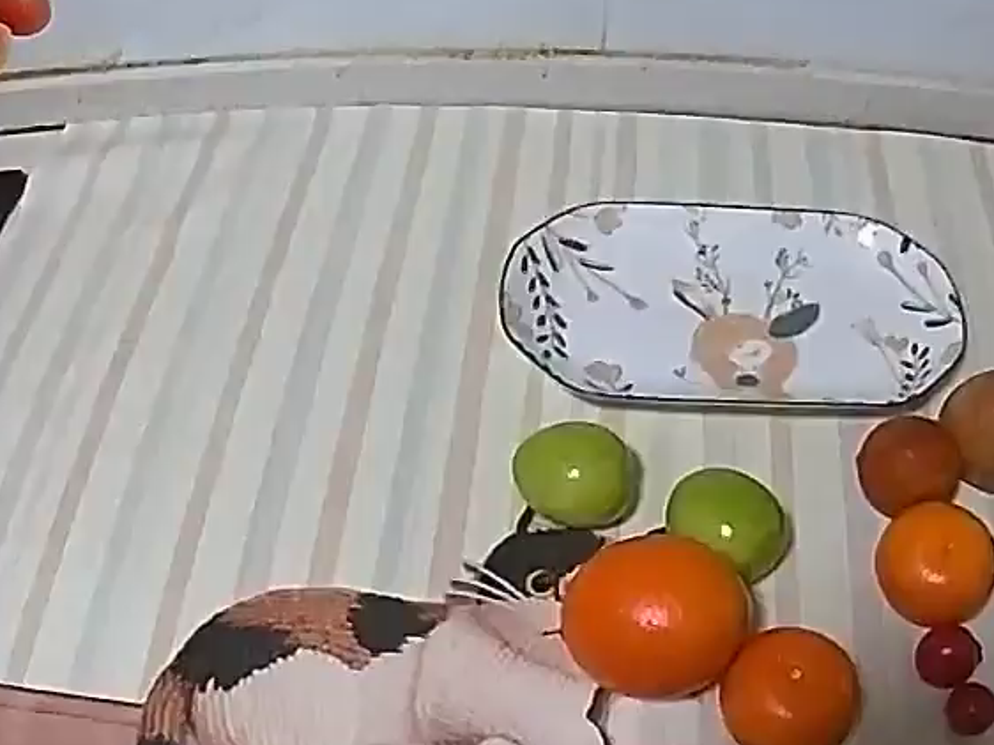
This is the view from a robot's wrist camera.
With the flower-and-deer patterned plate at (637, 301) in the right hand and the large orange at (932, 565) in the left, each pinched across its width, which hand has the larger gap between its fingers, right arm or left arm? right arm
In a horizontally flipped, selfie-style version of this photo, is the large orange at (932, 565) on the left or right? left
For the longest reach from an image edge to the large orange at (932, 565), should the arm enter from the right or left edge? left
